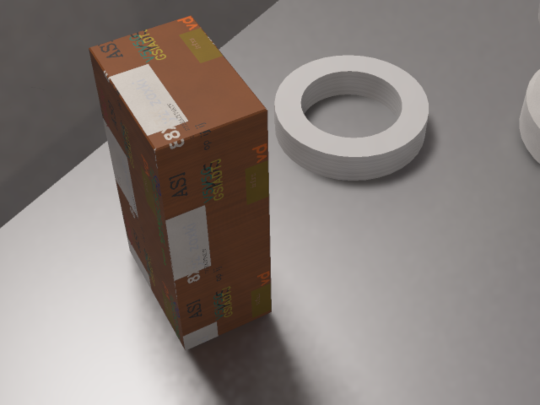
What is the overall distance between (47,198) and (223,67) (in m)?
0.231

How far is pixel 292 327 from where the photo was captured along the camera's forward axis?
559 millimetres

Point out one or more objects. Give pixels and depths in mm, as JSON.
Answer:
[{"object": "box", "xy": [189, 175], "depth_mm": 444}]

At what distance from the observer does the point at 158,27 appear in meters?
0.486

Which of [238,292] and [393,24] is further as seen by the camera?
[393,24]

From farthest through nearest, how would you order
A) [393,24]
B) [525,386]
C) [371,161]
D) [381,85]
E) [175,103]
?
[393,24]
[381,85]
[371,161]
[525,386]
[175,103]

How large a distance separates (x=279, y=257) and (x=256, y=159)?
15.0 cm

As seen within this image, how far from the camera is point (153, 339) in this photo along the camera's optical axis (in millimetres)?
554

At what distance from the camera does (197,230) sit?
476 mm

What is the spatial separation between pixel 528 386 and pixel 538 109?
214mm

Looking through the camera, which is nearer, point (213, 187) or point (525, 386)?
point (213, 187)

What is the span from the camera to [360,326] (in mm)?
559

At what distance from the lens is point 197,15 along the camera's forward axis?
1.031m

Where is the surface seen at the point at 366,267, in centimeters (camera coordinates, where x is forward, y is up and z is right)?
(59.1, -4.3, 6.4)

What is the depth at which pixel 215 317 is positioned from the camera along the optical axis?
0.539 m

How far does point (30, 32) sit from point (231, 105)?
1.454 feet

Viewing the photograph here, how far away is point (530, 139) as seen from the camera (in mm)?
651

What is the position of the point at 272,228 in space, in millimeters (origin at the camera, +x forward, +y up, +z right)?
(615, -18, 1)
